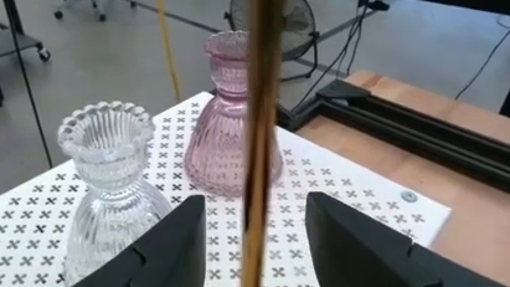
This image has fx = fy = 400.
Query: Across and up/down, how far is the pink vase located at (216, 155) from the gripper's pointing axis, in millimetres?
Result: Shift 10 millimetres to the left and 43 millimetres down.
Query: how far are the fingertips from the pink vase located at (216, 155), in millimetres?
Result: It measures 145 millimetres.
